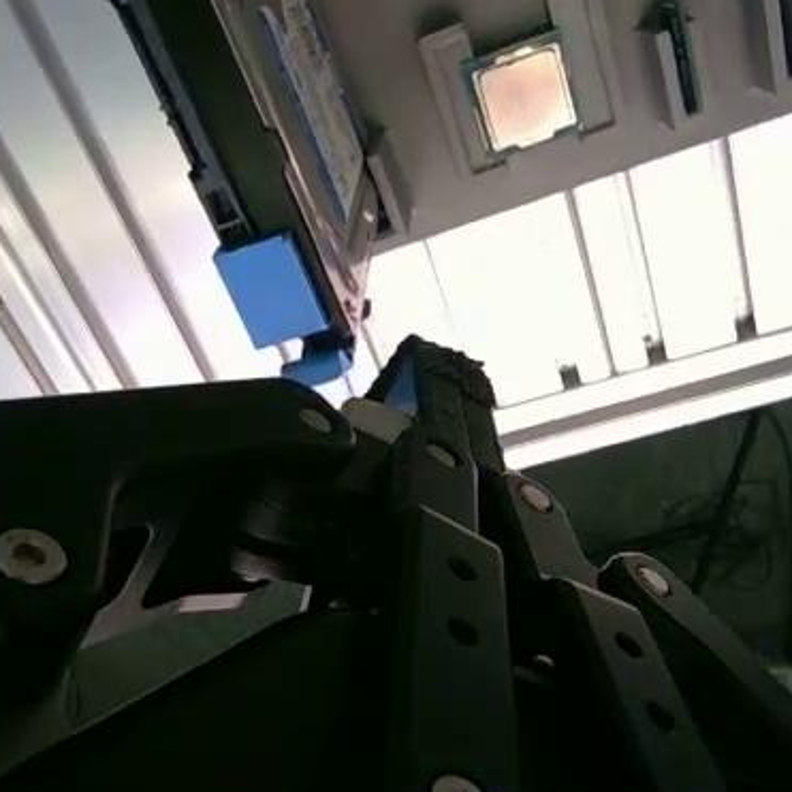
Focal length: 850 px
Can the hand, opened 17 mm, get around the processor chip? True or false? False
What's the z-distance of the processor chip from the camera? Maybe 313 mm.
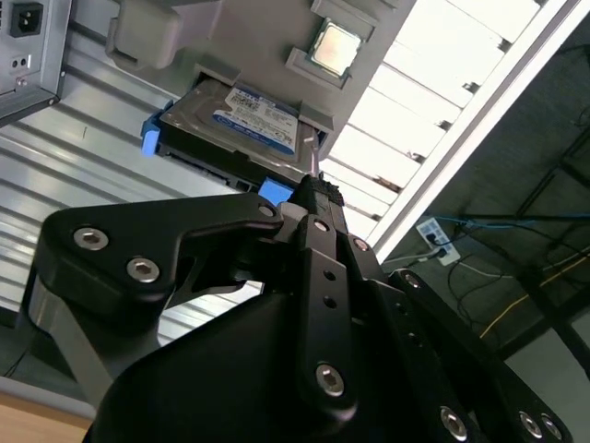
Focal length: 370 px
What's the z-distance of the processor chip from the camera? Maybe 305 mm.
